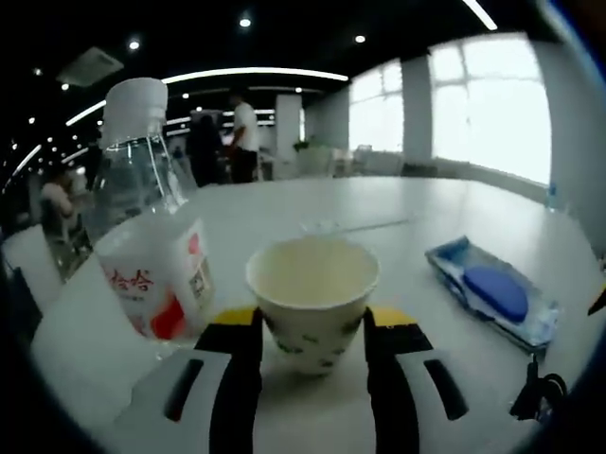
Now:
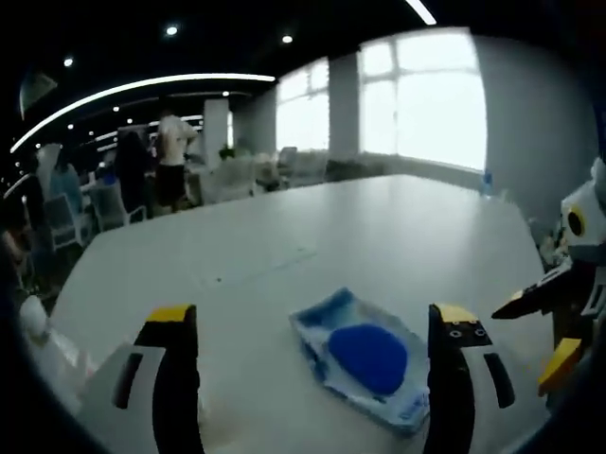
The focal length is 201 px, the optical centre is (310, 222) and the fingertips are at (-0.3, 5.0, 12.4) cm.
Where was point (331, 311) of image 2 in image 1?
[457, 252]
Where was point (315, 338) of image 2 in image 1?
[451, 270]
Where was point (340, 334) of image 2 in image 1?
[470, 270]
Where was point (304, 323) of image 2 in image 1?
[439, 258]
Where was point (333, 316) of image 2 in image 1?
[459, 256]
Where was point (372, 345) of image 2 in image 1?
[499, 282]
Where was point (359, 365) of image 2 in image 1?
[493, 295]
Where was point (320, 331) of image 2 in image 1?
[452, 266]
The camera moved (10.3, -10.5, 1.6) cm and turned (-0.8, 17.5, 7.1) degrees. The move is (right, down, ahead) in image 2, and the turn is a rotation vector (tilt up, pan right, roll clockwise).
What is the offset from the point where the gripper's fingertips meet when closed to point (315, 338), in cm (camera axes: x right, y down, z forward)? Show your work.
Match in image 1: (451, 270)
Lens distortion: too large to triangulate
Estimated depth ≈ 22.0 cm
Right of the camera ≈ 0.6 cm
Down from the camera ≈ 14.4 cm
From the fingertips = (right, down, depth) - fingertips = (0.6, 14.4, 22.0) - (-0.3, 5.0, 12.4) = (0.9, 9.4, 9.6) cm
Would closing now pinch that exact spot? no
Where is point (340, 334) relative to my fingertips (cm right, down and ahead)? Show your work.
Match in image 1: (470, 270)
Lens distortion: too large to triangulate
Estimated depth ≈ 22.4 cm
Right of the camera ≈ 3.7 cm
Down from the camera ≈ 14.1 cm
From the fingertips = (right, down, depth) - fingertips = (3.7, 14.1, 22.4) - (-0.3, 5.0, 12.4) = (4.0, 9.1, 10.0) cm
Would closing now pinch that exact spot? no
